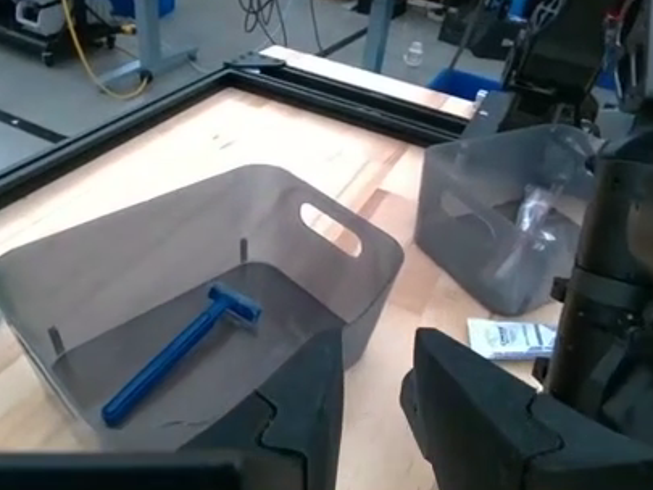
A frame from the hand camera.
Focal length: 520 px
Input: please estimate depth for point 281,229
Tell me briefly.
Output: Depth: 38.7 cm.
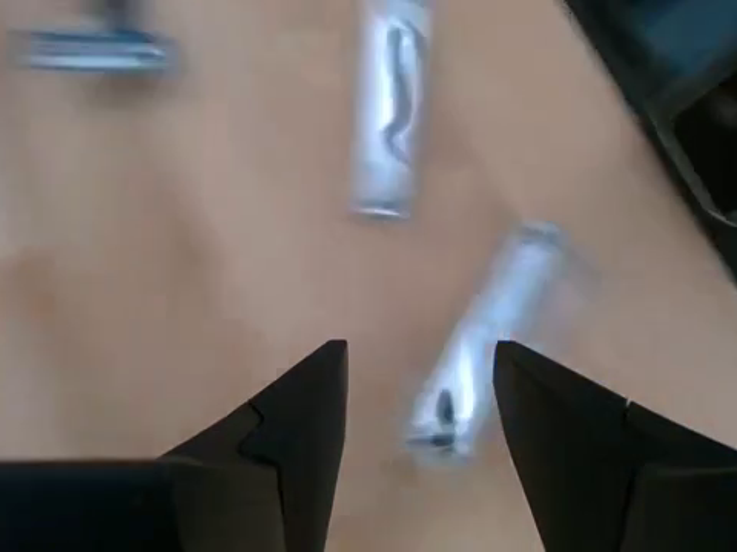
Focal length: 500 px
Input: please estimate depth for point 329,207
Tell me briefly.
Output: Depth: 16.2 cm.
